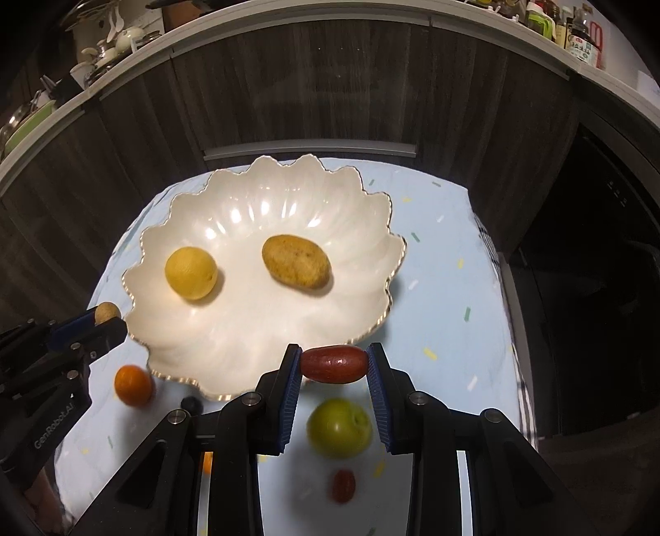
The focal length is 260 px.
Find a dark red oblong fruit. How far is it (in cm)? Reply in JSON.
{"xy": [333, 364], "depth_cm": 10.9}
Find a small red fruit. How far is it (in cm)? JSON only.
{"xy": [343, 485], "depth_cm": 14.9}
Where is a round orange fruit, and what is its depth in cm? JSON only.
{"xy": [133, 384], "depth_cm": 17.7}
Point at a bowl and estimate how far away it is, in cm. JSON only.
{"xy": [363, 264], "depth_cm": 24.5}
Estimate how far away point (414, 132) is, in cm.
49.4
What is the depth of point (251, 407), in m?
0.069
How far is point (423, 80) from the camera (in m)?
0.381
